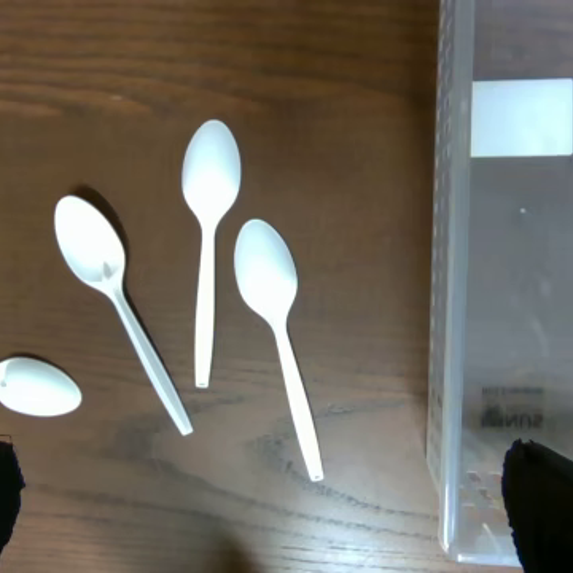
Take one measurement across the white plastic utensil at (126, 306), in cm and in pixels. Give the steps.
Physical span: about 13.8 cm
Endpoints: (62, 200), (175, 387)
Span in the image = sqrt((175 - 62)^2 + (387 - 200)^2) = 218 px
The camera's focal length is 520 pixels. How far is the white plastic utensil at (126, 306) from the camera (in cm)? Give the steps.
Depth = focal length * physical span / span in the image = 520 * 13.8 / 218 = 32.9 cm
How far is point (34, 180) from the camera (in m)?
0.339
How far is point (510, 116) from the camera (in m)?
0.306
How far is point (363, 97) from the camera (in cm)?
31.6
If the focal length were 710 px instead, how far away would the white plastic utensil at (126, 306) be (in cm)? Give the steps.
Depth = focal length * physical span / span in the image = 710 * 13.8 / 218 = 44.9 cm
